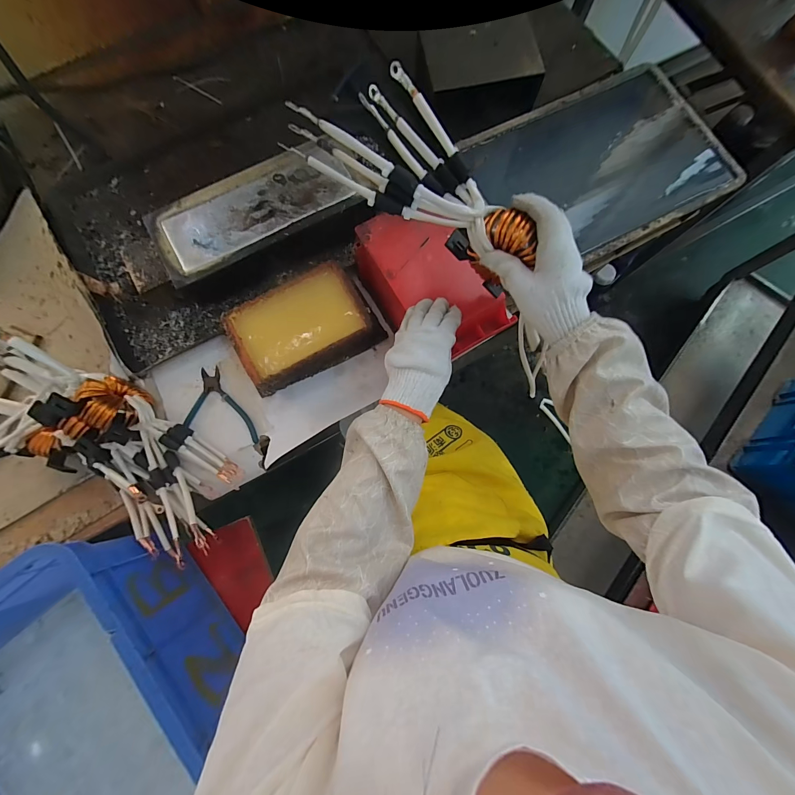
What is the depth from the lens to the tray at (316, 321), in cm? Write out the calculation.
Opposite edges: (239, 359), (364, 297)
Actual span parallel to the image plane ≈ 22.6 cm
Apparent span = √((364 - 239)² + (359 - 297)²) = 140 px
Focal length ≈ 340 px
Distance = focal length · actual span / apparent span = 340 · 22.6 / 140 = 54.9 cm
